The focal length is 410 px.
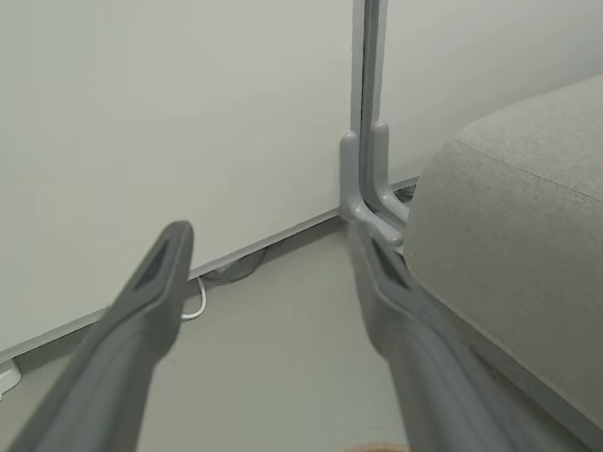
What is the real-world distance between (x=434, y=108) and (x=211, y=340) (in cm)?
66.5

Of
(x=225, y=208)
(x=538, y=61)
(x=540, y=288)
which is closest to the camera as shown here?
(x=540, y=288)

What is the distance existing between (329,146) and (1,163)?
529mm

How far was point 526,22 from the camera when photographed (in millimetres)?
921

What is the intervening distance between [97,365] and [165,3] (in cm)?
55.8

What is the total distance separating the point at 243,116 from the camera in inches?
25.60

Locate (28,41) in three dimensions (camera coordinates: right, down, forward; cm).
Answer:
(-31.7, -21.5, 44.6)

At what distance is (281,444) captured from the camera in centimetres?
56.9

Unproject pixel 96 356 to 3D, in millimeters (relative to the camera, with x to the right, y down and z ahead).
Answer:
(-34, 22, 67)

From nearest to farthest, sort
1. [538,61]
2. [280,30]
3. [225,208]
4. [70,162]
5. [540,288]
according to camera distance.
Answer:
[540,288]
[70,162]
[280,30]
[225,208]
[538,61]

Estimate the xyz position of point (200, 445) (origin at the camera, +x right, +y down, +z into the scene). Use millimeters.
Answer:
(-139, 304, 572)

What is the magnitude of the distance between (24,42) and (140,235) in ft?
1.028

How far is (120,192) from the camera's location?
1.957 ft

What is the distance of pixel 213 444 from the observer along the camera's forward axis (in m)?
0.573

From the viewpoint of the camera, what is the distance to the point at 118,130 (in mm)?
552

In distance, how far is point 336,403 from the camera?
61.5cm

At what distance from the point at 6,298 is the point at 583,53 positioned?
4.728 ft

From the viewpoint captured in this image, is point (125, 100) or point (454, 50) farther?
point (454, 50)

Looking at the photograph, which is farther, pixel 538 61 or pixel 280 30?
pixel 538 61

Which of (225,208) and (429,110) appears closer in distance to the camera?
(225,208)

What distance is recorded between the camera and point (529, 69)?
1.011 meters

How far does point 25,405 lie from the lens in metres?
0.629

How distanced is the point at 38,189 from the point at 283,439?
47.7 cm
